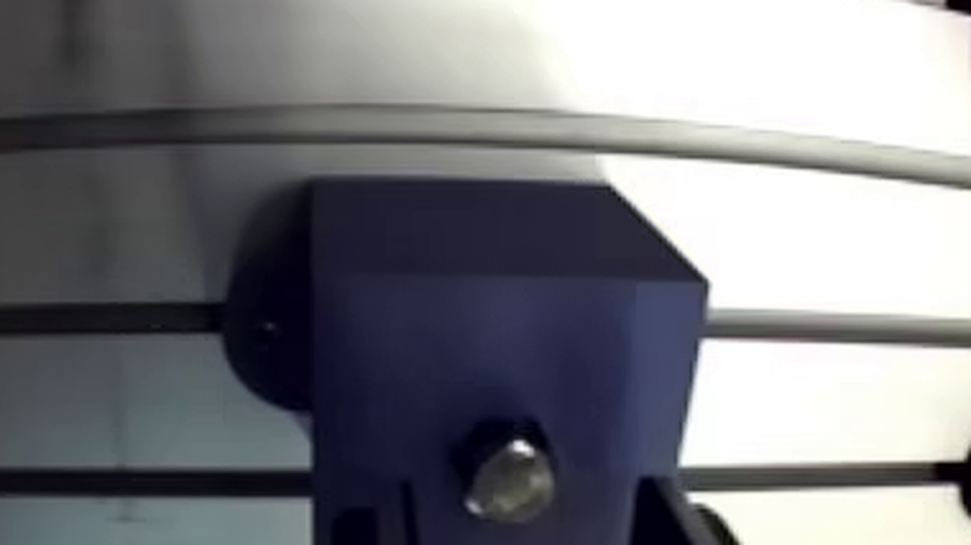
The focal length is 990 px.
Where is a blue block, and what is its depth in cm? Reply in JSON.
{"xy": [491, 290], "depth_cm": 17.1}
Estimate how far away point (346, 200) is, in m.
0.21
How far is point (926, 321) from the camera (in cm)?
26.3
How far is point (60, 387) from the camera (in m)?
0.26
